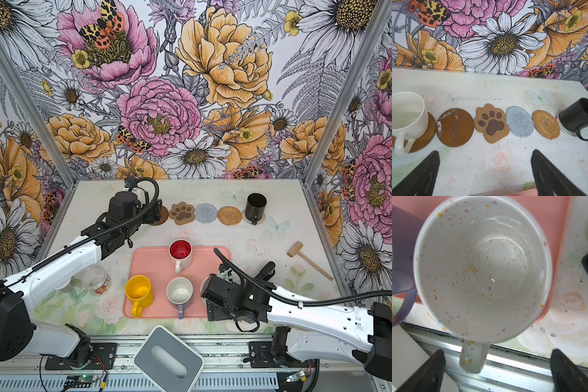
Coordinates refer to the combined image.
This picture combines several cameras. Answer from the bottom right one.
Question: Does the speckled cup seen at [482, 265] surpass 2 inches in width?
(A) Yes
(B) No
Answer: A

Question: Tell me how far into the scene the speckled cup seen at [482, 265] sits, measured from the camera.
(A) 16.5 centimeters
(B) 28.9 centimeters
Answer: A

